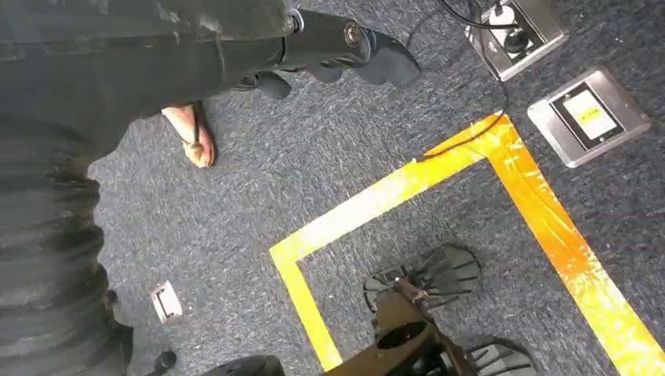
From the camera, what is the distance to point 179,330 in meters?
1.025

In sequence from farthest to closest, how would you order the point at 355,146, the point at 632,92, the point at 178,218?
the point at 178,218 → the point at 355,146 → the point at 632,92

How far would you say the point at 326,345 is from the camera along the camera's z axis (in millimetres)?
763

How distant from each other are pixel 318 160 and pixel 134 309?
2.935ft

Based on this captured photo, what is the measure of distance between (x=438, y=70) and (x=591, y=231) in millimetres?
373

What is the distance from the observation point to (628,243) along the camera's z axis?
496mm

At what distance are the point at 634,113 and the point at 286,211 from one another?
670 millimetres

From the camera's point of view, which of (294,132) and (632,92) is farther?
(294,132)

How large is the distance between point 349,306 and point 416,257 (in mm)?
193

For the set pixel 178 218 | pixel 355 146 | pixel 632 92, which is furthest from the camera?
pixel 178 218

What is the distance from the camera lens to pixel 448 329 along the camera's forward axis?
627mm

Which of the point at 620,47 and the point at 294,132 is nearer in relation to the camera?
the point at 620,47

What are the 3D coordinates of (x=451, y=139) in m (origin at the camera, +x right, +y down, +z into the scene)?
(0.209, -0.094, 0.621)

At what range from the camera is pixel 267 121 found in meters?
0.842

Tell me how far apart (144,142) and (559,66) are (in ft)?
3.815

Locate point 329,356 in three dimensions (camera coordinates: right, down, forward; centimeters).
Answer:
(-2.0, 38.0, 76.0)

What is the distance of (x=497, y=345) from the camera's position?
0.581 metres

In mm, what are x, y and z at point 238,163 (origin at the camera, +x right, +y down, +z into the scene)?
(-265, -71, 895)

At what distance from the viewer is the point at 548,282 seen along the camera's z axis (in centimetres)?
54.7

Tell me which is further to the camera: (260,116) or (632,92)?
(260,116)

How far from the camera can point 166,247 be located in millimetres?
1055

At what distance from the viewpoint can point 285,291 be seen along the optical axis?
0.820 metres

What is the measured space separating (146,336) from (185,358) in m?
0.205
